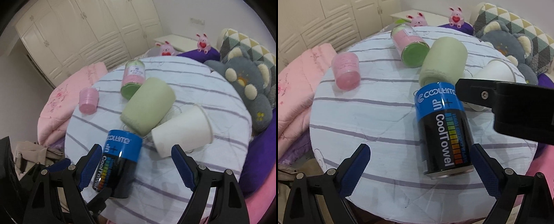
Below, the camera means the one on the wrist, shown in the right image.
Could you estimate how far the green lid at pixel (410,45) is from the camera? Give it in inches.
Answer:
The green lid at pixel (410,45) sits about 8.9 in away.
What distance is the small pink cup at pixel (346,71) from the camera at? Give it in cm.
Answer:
Estimated at 20.9 cm.
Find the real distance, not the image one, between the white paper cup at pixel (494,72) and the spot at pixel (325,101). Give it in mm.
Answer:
Roughly 333 mm.
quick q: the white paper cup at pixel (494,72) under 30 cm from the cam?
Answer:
Yes
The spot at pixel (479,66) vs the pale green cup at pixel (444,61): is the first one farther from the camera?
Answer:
Yes
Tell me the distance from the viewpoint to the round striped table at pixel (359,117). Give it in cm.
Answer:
Approximately 20.6 cm.
